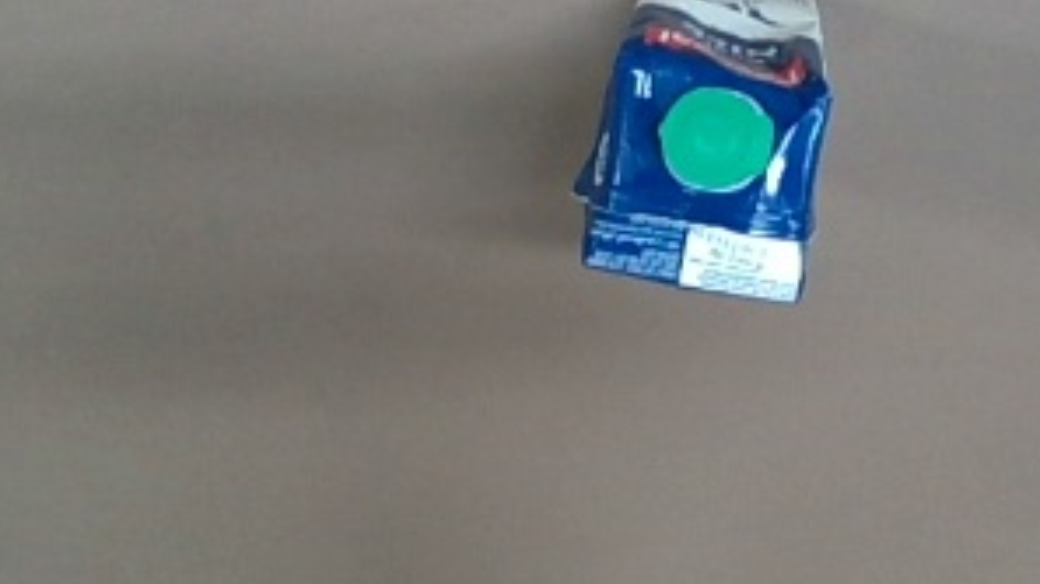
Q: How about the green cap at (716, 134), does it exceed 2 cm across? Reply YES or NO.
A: YES.
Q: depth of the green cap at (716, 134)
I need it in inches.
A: 16.6 in.
